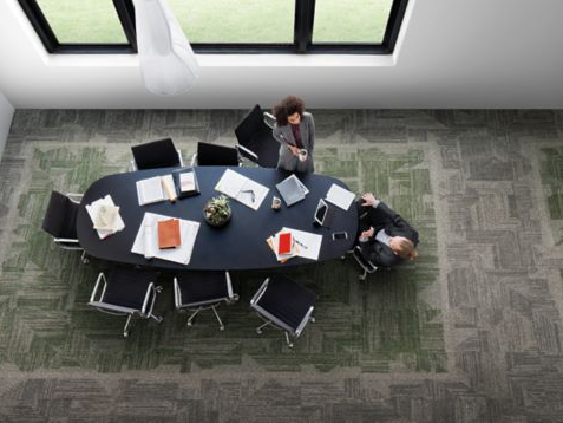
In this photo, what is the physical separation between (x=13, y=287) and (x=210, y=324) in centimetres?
196

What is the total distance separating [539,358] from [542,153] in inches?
86.3

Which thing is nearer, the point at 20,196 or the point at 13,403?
the point at 13,403

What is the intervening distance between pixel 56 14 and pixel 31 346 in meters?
3.18

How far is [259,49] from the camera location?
5.65 meters

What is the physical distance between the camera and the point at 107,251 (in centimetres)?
463

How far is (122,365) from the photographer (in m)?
5.09

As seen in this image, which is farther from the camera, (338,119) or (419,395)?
(338,119)

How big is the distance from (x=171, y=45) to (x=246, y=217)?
1719 millimetres

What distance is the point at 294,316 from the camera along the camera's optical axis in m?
4.82

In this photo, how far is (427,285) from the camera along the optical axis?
539 cm

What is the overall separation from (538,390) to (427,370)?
0.97 meters

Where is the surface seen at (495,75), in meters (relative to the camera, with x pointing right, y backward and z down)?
(2.17, -5.75, -1.39)

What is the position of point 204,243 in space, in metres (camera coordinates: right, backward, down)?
(-0.63, -4.62, 0.27)

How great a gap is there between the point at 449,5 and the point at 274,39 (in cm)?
169

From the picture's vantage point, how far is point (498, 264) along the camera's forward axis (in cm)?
547

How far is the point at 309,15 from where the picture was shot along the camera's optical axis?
5.21 m

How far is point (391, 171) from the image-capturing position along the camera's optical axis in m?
5.93

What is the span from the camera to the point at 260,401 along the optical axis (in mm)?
4959

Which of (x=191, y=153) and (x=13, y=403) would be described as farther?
(x=191, y=153)

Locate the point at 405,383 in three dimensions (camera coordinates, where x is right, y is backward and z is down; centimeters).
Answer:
(110, -502, 153)
